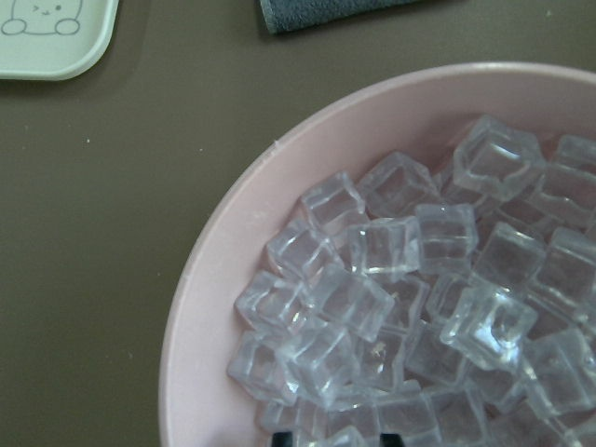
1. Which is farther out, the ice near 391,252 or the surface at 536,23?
the surface at 536,23
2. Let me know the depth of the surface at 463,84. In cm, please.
14.3 cm
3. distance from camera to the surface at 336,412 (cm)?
16.8 cm
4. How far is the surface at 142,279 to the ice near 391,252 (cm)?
15.2 cm
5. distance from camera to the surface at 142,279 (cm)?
25.0 cm
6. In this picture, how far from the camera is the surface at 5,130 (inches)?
11.1 in
